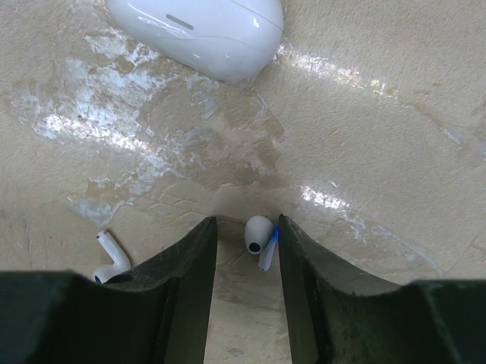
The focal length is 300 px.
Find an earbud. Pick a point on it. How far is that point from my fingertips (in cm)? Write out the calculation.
Where the fingertips would meet: at (246, 222), depth ≈ 14.9 cm
Earbud: at (259, 229), depth ≈ 14.2 cm
Forward = object depth − fingertip depth = 14.2 − 14.9 = -0.7 cm
Right of the fingertips ≈ 0.6 cm
Down from the fingertips ≈ 0.2 cm
Straight-line distance = √(forward² + right² + down²) = √((-0.7)² + 0.6² + 0.2²) = 0.9 cm
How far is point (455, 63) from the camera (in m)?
0.128
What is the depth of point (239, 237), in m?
0.154
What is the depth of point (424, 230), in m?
0.153
